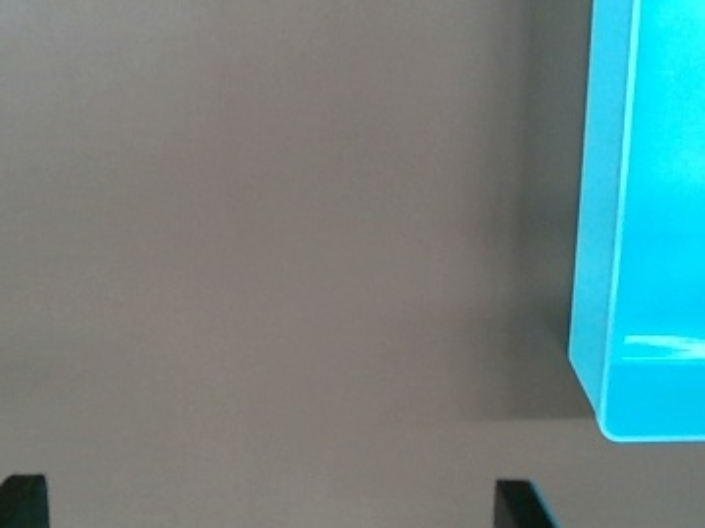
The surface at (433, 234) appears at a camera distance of 50.6cm.
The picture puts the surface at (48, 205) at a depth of 49.4cm.
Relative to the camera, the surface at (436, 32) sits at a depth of 46.9cm.
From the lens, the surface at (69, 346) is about 52.3cm away.
